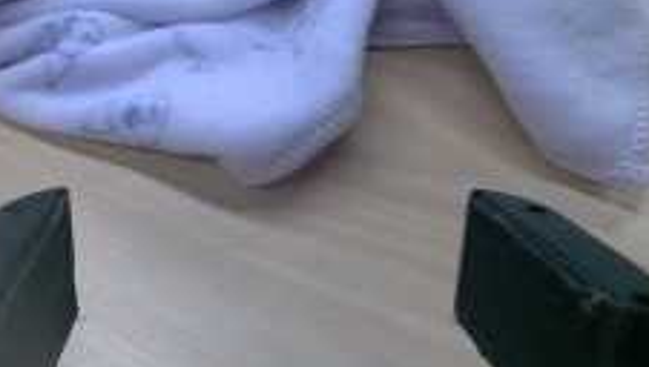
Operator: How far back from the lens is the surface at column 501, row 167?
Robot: 0.172 m
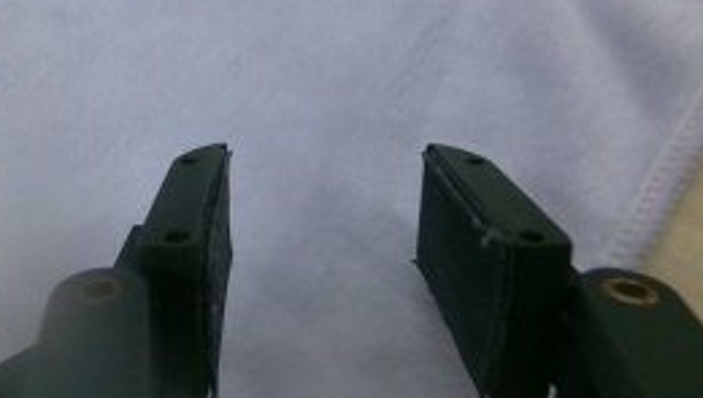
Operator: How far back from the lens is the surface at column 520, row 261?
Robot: 0.074 m
